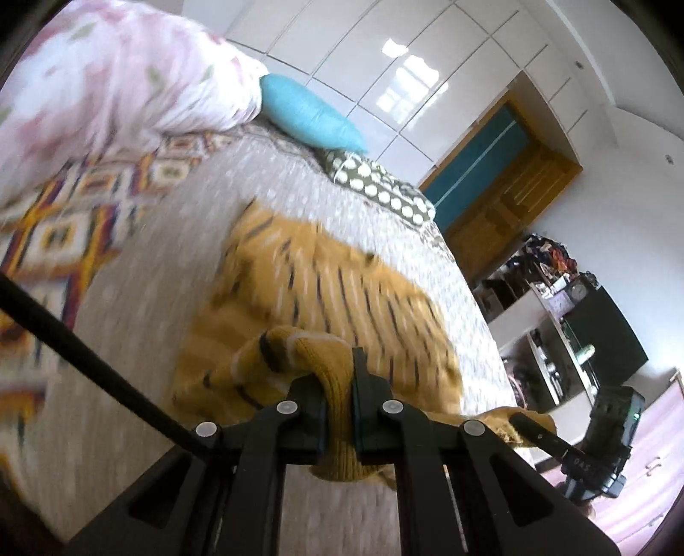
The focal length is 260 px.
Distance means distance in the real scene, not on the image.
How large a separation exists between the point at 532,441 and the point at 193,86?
677 millimetres

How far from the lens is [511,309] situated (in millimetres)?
1779

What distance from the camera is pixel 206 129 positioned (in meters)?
0.50

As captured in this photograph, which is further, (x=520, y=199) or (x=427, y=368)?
(x=520, y=199)

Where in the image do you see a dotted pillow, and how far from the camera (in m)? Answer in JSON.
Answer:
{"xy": [381, 188], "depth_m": 0.803}

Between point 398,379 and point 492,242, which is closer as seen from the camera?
point 398,379

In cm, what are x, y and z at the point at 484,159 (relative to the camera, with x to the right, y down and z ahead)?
(188.5, -165.6, 275.1)

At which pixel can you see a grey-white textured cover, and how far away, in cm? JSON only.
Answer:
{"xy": [171, 265], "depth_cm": 25.0}

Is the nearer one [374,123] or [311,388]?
[311,388]

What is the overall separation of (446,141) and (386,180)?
5.477ft

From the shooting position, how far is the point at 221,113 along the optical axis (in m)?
0.45

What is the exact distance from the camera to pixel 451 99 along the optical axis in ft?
5.55

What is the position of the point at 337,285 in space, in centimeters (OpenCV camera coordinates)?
(-0.4, -0.2, 35.7)

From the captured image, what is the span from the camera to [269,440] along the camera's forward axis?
0.207 ft

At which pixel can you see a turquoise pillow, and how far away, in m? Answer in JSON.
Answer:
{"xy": [308, 111], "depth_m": 0.653}

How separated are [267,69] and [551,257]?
2872 mm

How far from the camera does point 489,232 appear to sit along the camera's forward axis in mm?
2766

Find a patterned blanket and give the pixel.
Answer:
(64, 223)

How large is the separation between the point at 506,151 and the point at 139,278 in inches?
151.77

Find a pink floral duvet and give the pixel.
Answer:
(107, 86)

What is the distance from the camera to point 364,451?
0.07 metres

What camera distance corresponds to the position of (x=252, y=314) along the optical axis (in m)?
0.25
